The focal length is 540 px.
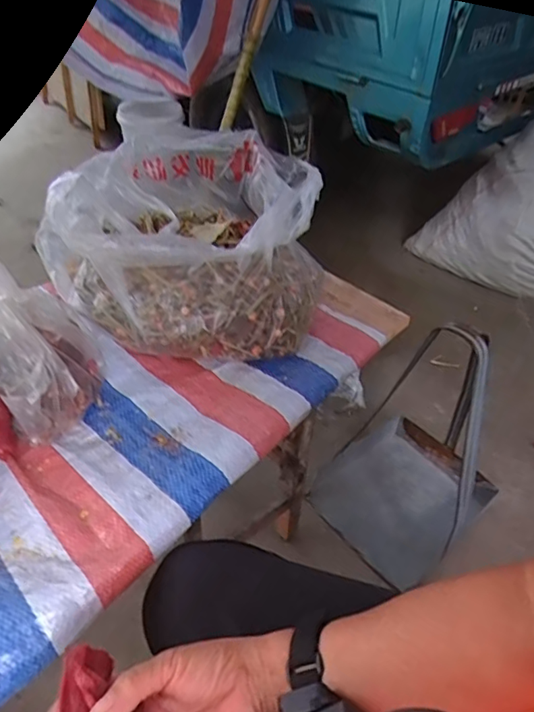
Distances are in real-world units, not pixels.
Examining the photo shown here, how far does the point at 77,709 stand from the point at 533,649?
29.3 centimetres

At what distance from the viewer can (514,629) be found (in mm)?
322

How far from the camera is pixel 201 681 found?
0.370 m

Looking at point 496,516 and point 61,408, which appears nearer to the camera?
point 61,408

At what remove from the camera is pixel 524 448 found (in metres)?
1.237

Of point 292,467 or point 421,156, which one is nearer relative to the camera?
point 292,467

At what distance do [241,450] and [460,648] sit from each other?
0.299m

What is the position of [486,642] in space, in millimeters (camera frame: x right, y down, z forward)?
(133, 173, 324)

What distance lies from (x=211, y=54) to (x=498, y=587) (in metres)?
1.377

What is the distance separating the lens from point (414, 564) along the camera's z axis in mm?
1005

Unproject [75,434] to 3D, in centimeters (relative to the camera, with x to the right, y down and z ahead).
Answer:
(-21.2, 8.7, 59.5)

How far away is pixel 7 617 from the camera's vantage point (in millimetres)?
438

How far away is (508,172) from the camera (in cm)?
145.6

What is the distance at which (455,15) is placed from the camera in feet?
3.322

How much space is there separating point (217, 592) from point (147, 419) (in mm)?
223

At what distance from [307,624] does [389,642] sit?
73 millimetres

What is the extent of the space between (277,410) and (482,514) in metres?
0.684

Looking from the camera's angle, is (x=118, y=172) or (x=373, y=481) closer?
(x=118, y=172)

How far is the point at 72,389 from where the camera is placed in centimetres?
57.8

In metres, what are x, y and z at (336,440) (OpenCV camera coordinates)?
(0.162, 0.196, 1.240)

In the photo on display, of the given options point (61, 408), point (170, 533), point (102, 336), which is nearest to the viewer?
point (170, 533)

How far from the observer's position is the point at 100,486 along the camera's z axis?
1.767ft

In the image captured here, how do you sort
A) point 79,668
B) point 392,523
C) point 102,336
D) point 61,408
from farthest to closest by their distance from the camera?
point 392,523 → point 102,336 → point 61,408 → point 79,668
